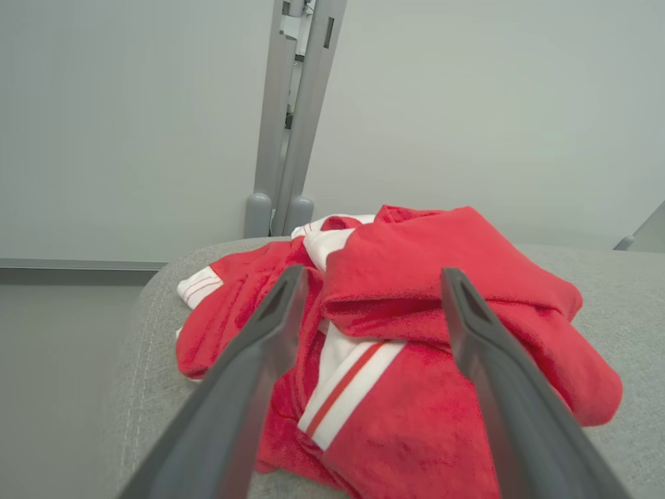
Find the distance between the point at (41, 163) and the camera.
469 millimetres
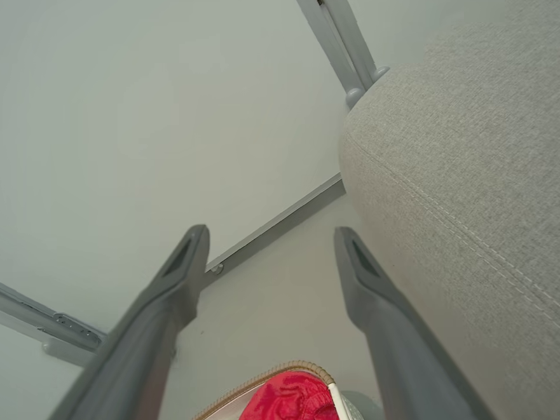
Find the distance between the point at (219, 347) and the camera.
739 millimetres
